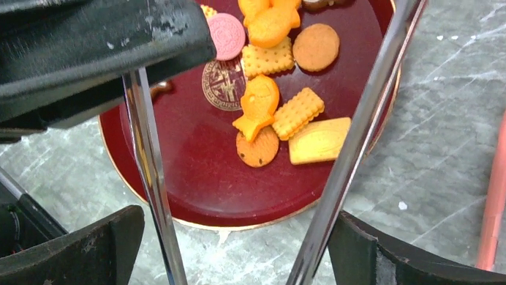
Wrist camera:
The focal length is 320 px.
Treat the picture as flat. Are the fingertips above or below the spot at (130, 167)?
below
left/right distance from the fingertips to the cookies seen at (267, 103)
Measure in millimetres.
right by 24 mm
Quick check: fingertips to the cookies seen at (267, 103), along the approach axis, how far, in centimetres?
14.9 cm
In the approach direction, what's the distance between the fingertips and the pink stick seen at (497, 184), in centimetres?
6.5 cm
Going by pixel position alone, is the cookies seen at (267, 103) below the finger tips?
no
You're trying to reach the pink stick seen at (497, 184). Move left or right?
right
